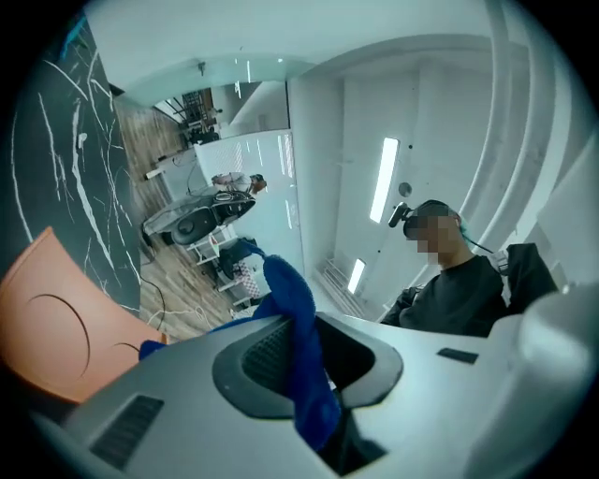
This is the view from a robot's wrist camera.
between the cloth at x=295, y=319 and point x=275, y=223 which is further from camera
Point x=275, y=223 is the farther one.
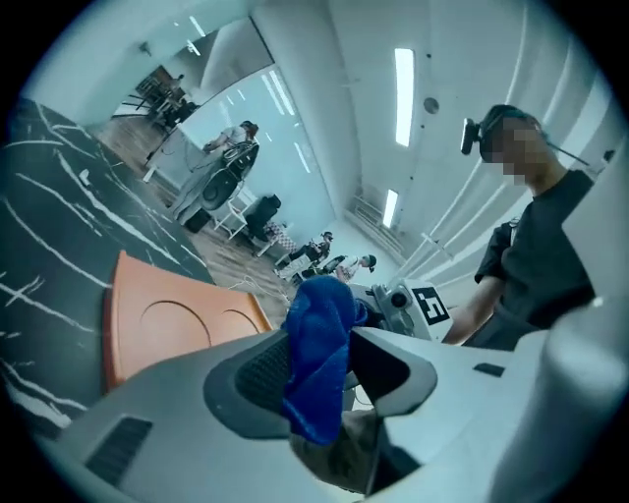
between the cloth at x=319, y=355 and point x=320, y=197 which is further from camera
Point x=320, y=197 is the farther one.
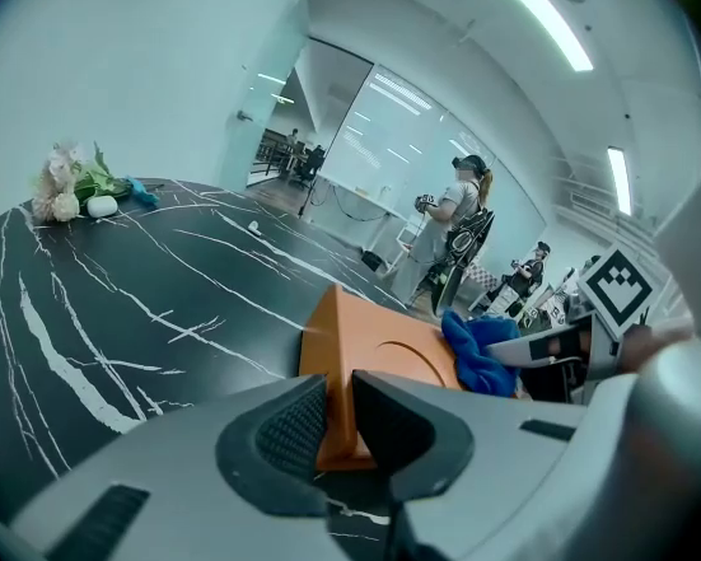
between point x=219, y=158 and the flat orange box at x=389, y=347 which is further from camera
Point x=219, y=158 is the farther one.
